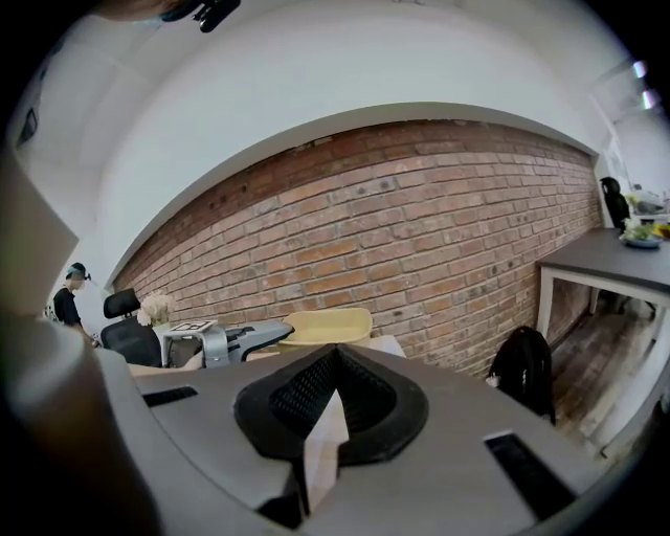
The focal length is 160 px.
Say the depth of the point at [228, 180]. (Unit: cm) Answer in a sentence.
The point at [228, 180] is at a depth of 59.1 centimetres.

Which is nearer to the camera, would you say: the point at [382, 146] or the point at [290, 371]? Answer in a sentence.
Of the point at [290, 371] and the point at [382, 146], the one nearer the lens is the point at [290, 371].

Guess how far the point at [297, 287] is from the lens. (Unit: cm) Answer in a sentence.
The distance from the camera to the point at [297, 287] is 60.0 centimetres.

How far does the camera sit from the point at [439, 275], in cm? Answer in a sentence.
Along the camera's viewing axis, the point at [439, 275] is 53.4 centimetres out.

